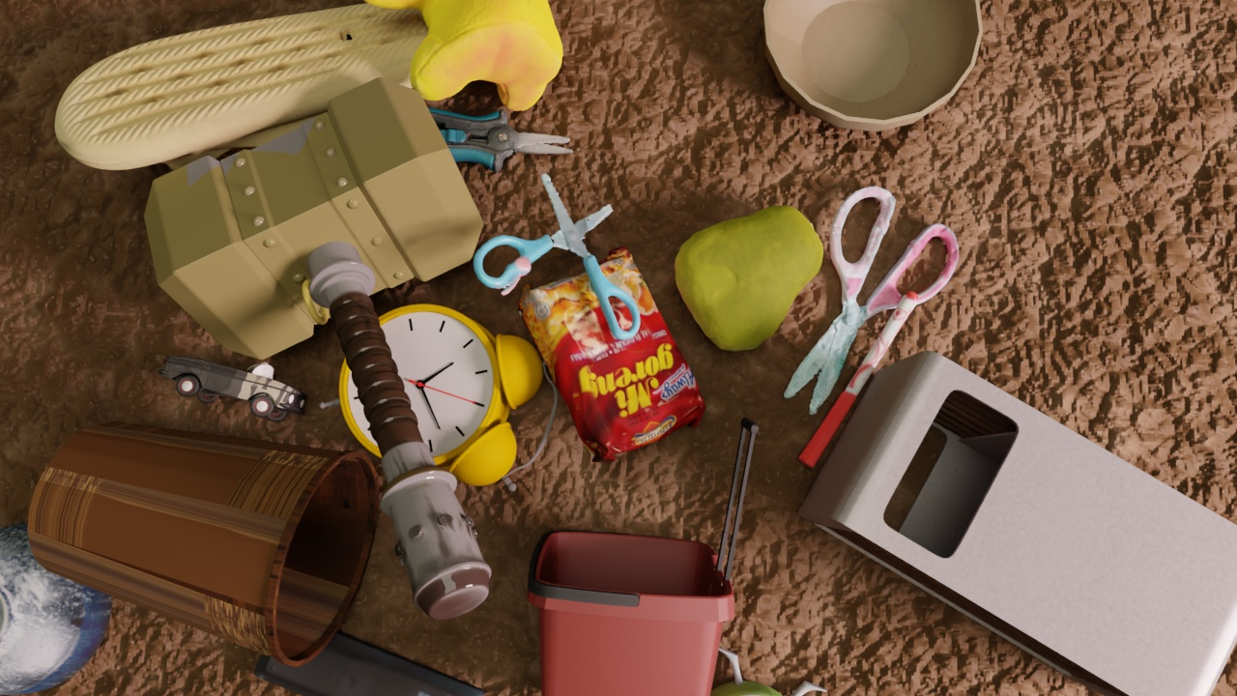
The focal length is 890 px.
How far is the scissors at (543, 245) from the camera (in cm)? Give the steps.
Edges: (477, 249), (639, 330)
Real size parallel to the image plane ≈ 11.7 cm
Apparent size = √((639 − 477)² + (330 − 249)²) = 181 px
Distance = focal length × real size ÷ apparent size = 890 × 11.7 ÷ 181 = 57.5 cm
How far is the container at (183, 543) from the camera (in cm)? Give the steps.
Edges: (54, 453), (363, 572)
Real size parallel to the image plane ≈ 20.9 cm
Apparent size = √((363 − 54)² + (572 − 453)²) = 331 px
Distance = focal length × real size ÷ apparent size = 890 × 20.9 ÷ 331 = 56.2 cm
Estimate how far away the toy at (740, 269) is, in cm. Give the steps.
Edges: (689, 310), (819, 237)
Real size parallel to the image plane ≈ 10.4 cm
Apparent size = √((819 − 689)² + (310 − 237)²) = 149 px
Distance = focal length × real size ÷ apparent size = 890 × 10.4 ÷ 149 = 62.1 cm
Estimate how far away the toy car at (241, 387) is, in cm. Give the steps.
Edges: (161, 366), (305, 404)
Real size parallel to the image plane ≈ 10.2 cm
Apparent size = √((305 − 161)² + (404 − 366)²) = 149 px
Distance = focal length × real size ÷ apparent size = 890 × 10.2 ÷ 149 = 60.9 cm
